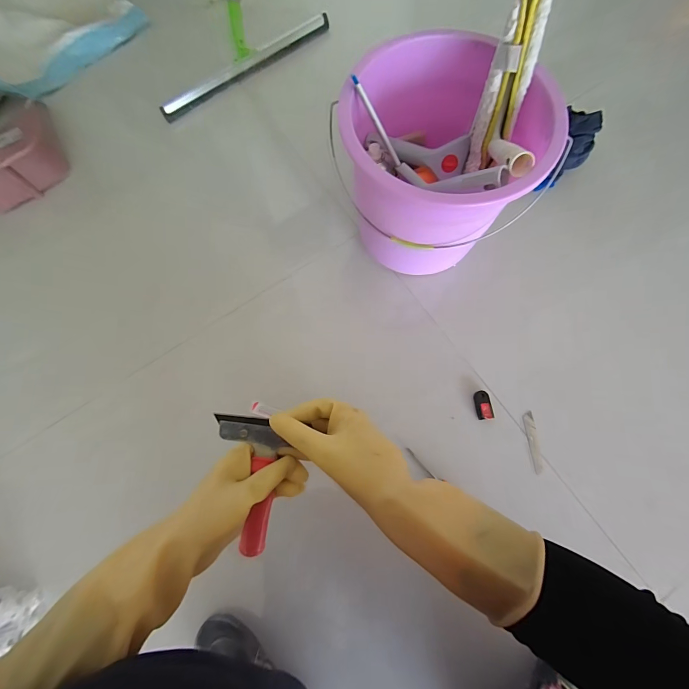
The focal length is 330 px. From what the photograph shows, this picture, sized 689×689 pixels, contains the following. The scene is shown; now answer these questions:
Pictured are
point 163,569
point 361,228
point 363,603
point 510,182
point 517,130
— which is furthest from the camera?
point 361,228

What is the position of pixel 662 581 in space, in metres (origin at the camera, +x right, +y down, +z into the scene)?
(0.518, 0.386, 0.536)

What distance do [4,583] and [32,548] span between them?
63mm

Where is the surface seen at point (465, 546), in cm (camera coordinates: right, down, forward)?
(9.9, 16.5, 26.9)

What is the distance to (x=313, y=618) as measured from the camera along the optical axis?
545 millimetres

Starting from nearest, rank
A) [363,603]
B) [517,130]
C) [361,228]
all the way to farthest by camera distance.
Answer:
[517,130] → [363,603] → [361,228]

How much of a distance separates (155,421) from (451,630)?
2.021 ft

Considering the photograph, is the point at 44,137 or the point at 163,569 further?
the point at 44,137

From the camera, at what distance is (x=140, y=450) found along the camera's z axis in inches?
23.15

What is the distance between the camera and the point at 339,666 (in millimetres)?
522

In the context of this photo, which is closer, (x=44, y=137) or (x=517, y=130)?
(x=517, y=130)

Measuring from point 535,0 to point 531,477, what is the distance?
2.246 feet

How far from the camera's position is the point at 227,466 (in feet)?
1.072

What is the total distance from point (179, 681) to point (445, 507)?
0.231 meters

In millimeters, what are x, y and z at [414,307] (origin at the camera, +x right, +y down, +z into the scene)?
(141, -73, 660)

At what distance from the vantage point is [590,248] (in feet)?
2.730

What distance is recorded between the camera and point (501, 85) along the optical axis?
46.2 centimetres

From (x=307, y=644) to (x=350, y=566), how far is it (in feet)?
0.414

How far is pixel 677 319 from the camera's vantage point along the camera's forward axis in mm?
637

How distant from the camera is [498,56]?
0.449 m

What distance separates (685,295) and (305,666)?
37.10 inches

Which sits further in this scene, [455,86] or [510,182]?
[455,86]

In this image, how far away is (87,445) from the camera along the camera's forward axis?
58.9 cm
